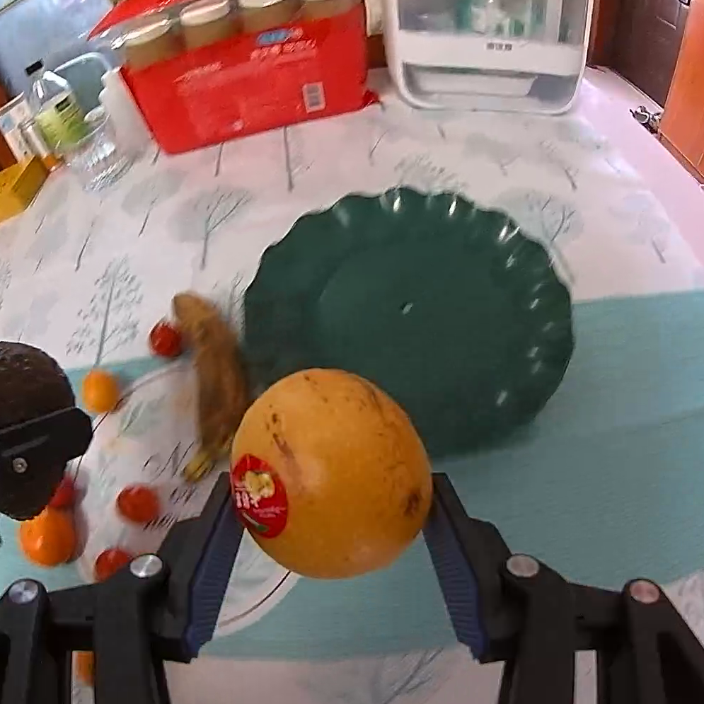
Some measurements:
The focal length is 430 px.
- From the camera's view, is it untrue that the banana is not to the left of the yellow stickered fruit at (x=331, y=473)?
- Yes
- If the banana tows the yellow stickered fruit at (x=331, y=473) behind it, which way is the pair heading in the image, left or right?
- Left
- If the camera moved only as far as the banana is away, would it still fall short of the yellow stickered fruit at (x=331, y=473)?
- No
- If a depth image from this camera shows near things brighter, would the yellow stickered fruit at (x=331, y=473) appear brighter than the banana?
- Yes
